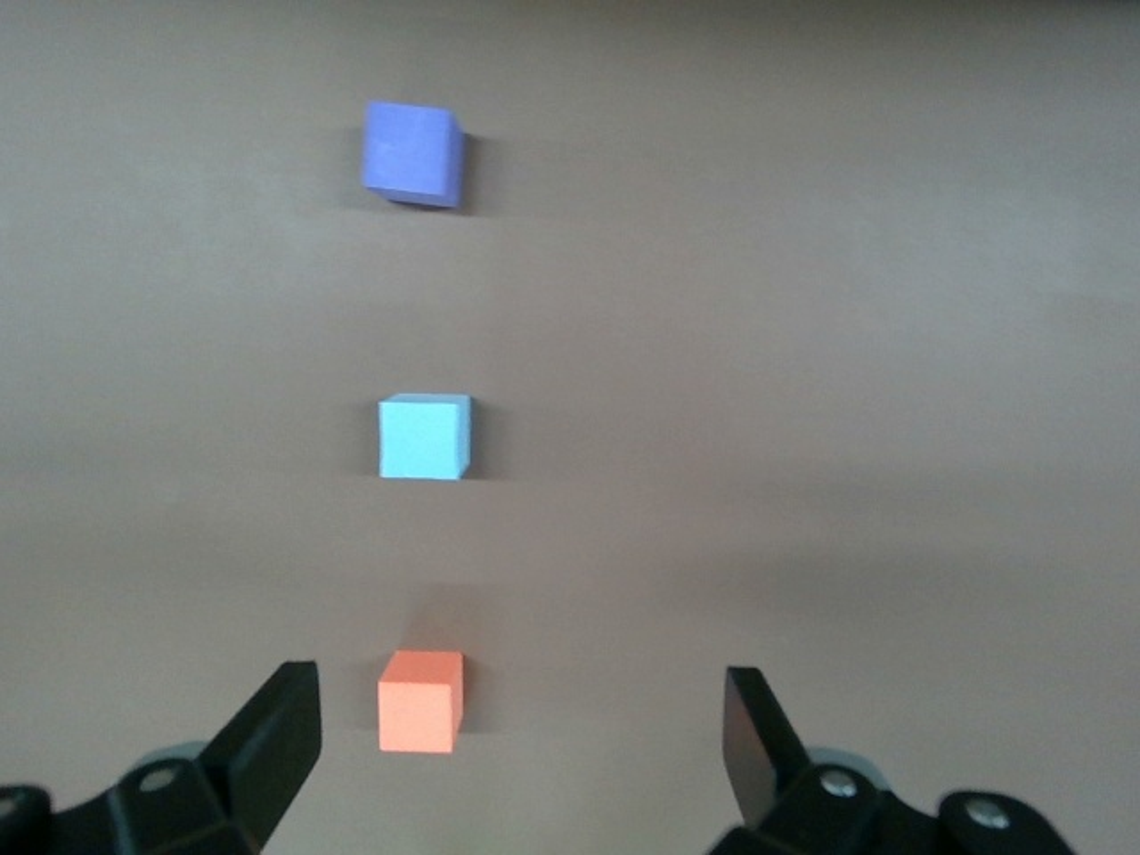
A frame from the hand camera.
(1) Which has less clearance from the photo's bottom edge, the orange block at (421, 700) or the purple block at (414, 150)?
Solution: The orange block.
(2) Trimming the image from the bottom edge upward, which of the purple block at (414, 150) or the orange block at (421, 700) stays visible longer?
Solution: The purple block.
